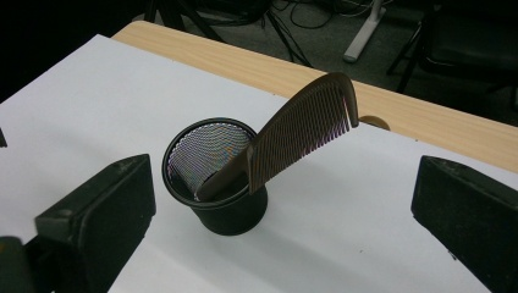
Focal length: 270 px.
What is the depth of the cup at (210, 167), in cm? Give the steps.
True size ≈ 12.3 cm
Endpoints: (202, 121), (224, 235)
Size in pixels = √((224 − 202)² + (235 − 121)²) = 116 px
Depth = focal length × true size / size in pixels = 270 × 12.3 / 116 = 28.6 cm
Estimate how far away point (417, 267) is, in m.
0.256
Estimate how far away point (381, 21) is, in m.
1.503
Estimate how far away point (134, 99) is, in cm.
41.9
